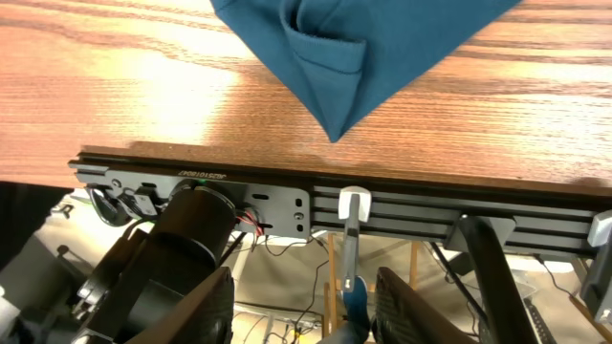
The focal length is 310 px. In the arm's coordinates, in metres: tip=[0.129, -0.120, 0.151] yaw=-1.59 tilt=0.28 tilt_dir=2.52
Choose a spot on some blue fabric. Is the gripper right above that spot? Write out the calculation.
Blue fabric: at (345, 49)
Where the gripper would land: (341, 90)
Error right in the image ~ 0.000 m
Error up in the image ~ 0.029 m
Image right, in the arm's axes = (cos(yaw), sin(yaw)) = (cos(-1.59), sin(-1.59)) = (-0.019, -1.000)
Image up, in the arm's axes = (-sin(yaw), cos(yaw)) = (1.000, -0.019)
Move = error right * image right + error up * image up = 0.000 * (-0.019, -1.000) + 0.029 * (1.000, -0.019) = (0.029, -0.001) m
New position = tip + move = (0.129, -0.120) + (0.029, -0.001) = (0.158, -0.121) m
Length of the move = sqrt(0.029**2 + (-0.001)**2) = 0.029 m
Lined up (within 0.02 m)? 0.029 >= 0.02, so no
